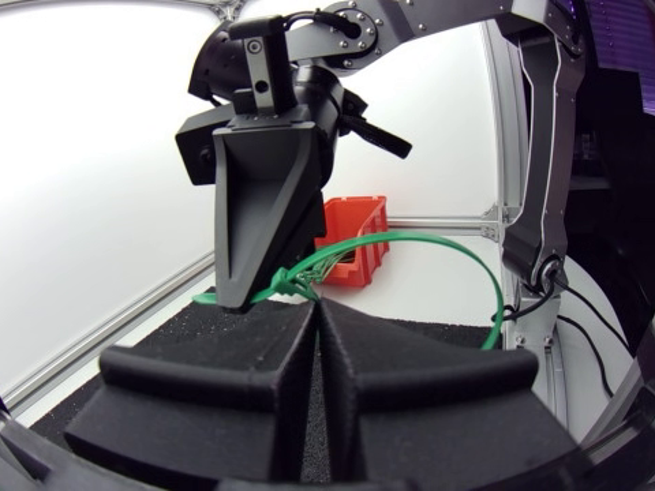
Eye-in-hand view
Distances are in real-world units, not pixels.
[request] What's the spatial distance between point 505,188 and point 560,227?
[reply] about 379 millimetres
[request] How far is point 378,336 from where the picture was taken?
[reply] about 64 millimetres
[request] From where this photo was taken, how far away is point 505,188?
[reply] about 626 millimetres
[request] Is the gap between the camera and point 471,317 smaller than 1000 millimetres? True or false?
[reply] true
[request] Which would the camera see as farther away: point 374,206 or point 560,227?
[reply] point 374,206
[request] Tell me how far into the scene point 390,177 sits, measured from the camera.
[reply] about 782 millimetres
[request] distance from camera to point 86,57?
[reply] about 418 millimetres
